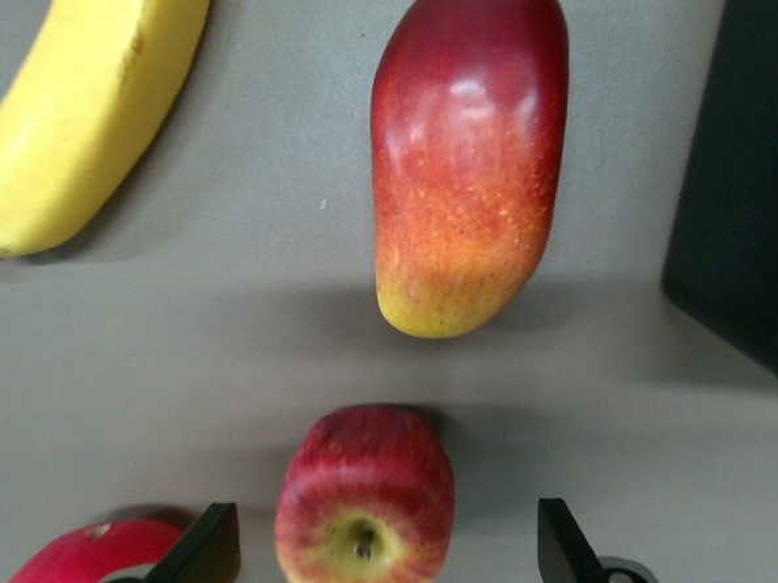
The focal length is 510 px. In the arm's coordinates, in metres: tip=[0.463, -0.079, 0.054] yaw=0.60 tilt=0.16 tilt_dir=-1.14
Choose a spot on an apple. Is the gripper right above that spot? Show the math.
Apple: pixel (364, 510)
Spot straight below the gripper: (392, 501)
Offset right in the picture: about -0.010 m
Offset up in the picture: about -0.004 m
Picture right, in the arm's axes = (cos(yaw), sin(yaw)) = (cos(0.60), sin(0.60)) = (0.825, 0.565)
Picture up, in the arm's axes = (-sin(yaw), cos(yaw)) = (-0.565, 0.825)
Move = offset right * picture right + offset up * picture up = -0.010 * (0.825, 0.565) + (-0.004) * (-0.565, 0.825) = (-0.006, -0.009) m
Goal = tip + move = (0.463, -0.079) + (-0.006, -0.009) = (0.457, -0.088) m
Length of the move = sqrt((-0.006)^2 + (-0.009)^2) = 0.011 m
Lined up (within 0.02 m)? 0.011 < 0.02, so yes
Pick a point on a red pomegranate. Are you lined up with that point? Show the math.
Red pomegranate: pixel (79, 557)
Spot straight below the gripper: (392, 501)
Offset right in the picture: about -0.126 m
Offset up in the picture: about -0.036 m
Picture right, in the arm's axes = (cos(yaw), sin(yaw)) = (cos(0.60), sin(0.60)) = (0.825, 0.565)
Picture up, in the arm's axes = (-sin(yaw), cos(yaw)) = (-0.565, 0.825)
Move = offset right * picture right + offset up * picture up = -0.126 * (0.825, 0.565) + (-0.036) * (-0.565, 0.825) = (-0.084, -0.101) m
Goal = tip + move = (0.463, -0.079) + (-0.084, -0.101) = (0.379, -0.180) m
Length of the move = sqrt((-0.084)^2 + (-0.101)^2) = 0.131 m
Lined up (within 0.02 m)? 0.131 >= 0.02, so no
